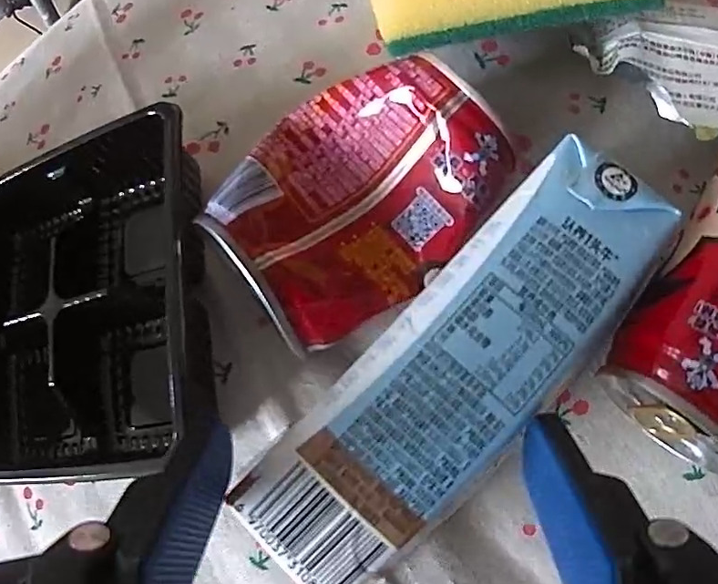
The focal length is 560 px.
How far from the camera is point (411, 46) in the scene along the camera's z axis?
0.151m

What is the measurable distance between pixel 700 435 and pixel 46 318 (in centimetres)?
19.1

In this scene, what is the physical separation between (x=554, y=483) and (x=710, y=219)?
3.00 inches

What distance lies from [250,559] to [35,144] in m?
0.208

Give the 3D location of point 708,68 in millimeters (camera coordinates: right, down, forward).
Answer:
(110, -71, 143)

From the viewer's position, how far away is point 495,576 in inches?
5.51

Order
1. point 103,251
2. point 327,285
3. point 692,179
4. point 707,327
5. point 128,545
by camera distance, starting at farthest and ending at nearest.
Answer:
point 103,251
point 692,179
point 327,285
point 707,327
point 128,545

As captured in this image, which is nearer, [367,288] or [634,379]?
[634,379]

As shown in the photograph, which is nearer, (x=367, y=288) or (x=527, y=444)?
(x=527, y=444)

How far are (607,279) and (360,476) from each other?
0.215 ft

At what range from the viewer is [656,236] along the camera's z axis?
0.112 metres

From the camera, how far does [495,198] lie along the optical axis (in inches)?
5.73

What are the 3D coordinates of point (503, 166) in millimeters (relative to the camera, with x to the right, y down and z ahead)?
(39, -34, 144)

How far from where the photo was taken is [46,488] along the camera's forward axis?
179 mm

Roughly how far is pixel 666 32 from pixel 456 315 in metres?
0.127

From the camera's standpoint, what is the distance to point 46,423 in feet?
0.602

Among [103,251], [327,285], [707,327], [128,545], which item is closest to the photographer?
[128,545]

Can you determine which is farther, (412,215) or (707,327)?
(412,215)

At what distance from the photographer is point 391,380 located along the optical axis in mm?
111

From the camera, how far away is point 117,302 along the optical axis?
0.170 metres

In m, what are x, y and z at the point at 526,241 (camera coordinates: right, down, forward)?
(0.036, -0.011, 0.116)

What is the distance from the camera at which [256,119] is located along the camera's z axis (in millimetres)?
203

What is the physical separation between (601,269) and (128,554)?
0.342 feet
